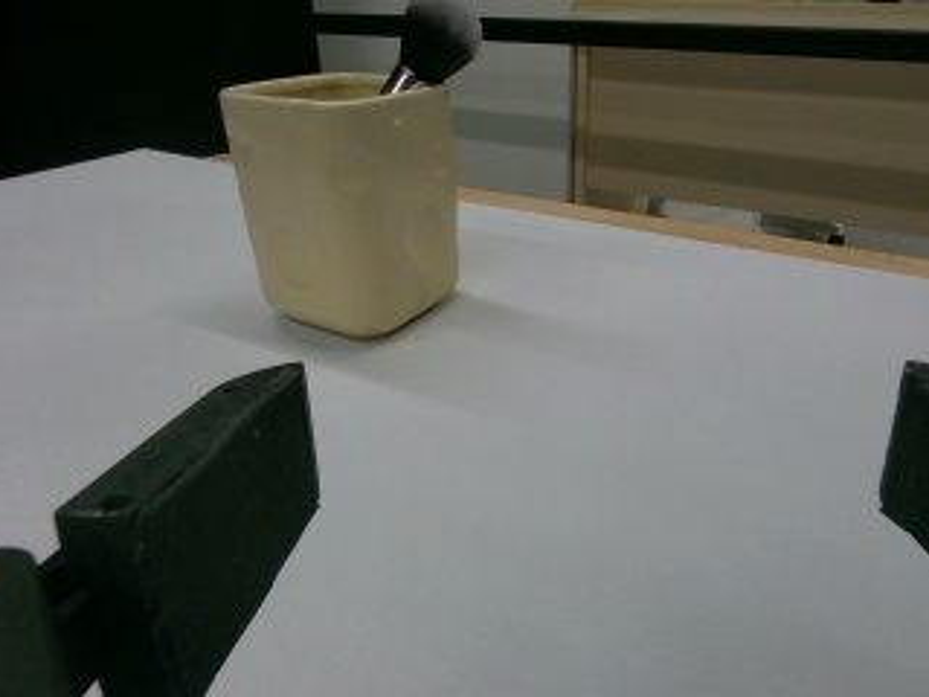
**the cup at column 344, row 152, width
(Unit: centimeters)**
9.5 cm

